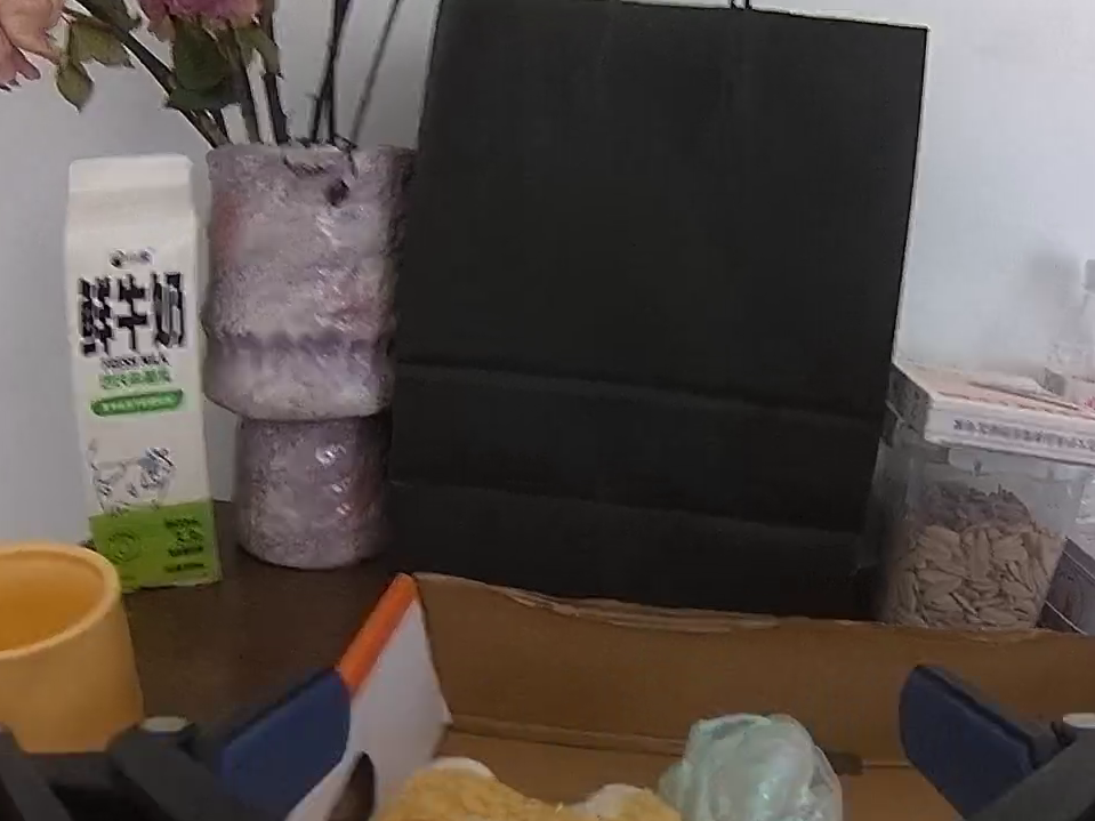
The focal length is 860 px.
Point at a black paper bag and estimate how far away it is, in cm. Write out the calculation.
Position in the image: (655, 222)
Edge pixels: (408, 213), (900, 272)
Apparent span = √((900 - 408)² + (272 - 213)²) = 496 px
True span ≈ 24.9 cm
Depth = focal length × true span / apparent span = 860 × 24.9 / 496 = 43.2 cm
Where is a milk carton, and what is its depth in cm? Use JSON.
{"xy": [135, 273], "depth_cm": 37.2}
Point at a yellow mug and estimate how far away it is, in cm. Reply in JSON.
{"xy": [27, 608], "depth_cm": 28.2}
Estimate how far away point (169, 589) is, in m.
0.428
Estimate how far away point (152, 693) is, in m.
0.334
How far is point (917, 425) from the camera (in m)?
0.377
